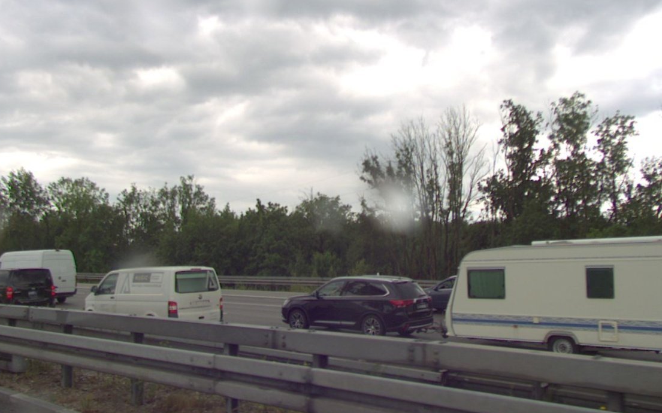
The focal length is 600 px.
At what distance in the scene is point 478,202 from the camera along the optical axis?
224 feet

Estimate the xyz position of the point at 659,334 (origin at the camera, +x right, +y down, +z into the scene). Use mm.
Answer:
(6108, 2331, 11355)

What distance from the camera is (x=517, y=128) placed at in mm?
65001

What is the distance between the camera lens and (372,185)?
2537 inches

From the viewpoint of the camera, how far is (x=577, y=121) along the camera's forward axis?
211ft

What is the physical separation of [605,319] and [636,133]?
6336 centimetres

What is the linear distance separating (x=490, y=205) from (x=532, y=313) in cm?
5736

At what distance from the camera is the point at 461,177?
65611 millimetres

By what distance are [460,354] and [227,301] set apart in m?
6.03

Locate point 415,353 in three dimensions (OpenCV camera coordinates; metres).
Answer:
(1.97, 3.35, 13.88)

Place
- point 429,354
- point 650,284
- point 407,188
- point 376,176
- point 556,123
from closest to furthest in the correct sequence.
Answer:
point 650,284 < point 429,354 < point 376,176 < point 556,123 < point 407,188

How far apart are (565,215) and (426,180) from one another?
1753cm

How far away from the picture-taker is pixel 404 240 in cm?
7446

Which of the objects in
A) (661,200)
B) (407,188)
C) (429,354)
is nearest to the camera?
(429,354)

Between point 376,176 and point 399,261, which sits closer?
point 376,176

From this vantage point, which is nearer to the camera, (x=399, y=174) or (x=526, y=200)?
(x=526, y=200)

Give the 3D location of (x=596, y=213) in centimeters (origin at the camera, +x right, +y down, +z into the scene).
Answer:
(2687, 86, 6232)

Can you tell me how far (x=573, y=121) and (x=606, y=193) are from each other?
8.53 meters

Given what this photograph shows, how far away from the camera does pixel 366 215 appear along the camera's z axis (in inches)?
2962

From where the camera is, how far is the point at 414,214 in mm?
73684

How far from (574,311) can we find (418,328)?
3764 millimetres

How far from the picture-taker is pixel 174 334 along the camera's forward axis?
1195 cm

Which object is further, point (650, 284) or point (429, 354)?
point (429, 354)
